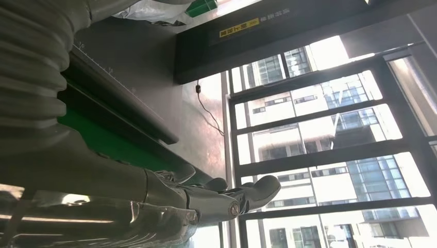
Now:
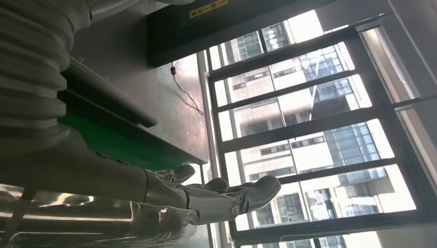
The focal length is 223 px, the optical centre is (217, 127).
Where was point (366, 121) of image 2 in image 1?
[394, 154]
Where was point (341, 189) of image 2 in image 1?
[366, 227]
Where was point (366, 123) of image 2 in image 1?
[393, 156]
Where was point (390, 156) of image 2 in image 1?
[423, 194]
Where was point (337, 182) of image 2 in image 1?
[361, 218]
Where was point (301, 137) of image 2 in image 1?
[322, 166]
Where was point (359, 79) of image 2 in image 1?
[388, 109]
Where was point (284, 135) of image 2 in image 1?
[303, 163]
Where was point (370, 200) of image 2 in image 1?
[400, 242]
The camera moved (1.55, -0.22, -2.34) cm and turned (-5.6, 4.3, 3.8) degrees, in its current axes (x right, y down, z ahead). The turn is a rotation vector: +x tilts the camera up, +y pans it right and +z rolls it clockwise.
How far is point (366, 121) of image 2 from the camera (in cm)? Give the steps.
Same point in image 1: (394, 154)
Lens distortion: small
Without the rotation = (394, 154) rotated by (5.6, -4.3, -3.8) degrees = (368, 121)
Shift in x = 368 − 366 = 2 px, too small to triangulate
Estimated depth ≈ 282.3 cm
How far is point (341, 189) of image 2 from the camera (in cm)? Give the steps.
Same point in image 1: (366, 227)
Lens distortion: small
Without the rotation = (366, 227) rotated by (5.6, -4.3, -3.8) degrees = (343, 189)
Shift in x = 343 − 341 = 2 px, too small to triangulate
Estimated depth ≈ 273.9 cm
